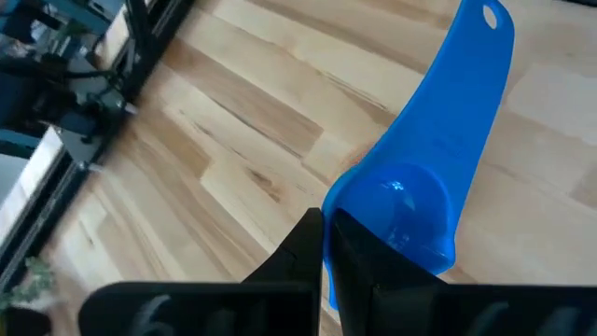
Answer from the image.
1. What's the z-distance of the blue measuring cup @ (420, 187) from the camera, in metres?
It's roughly 0.126 m from the lens.
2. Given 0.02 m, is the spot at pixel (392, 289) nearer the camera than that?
Nope.
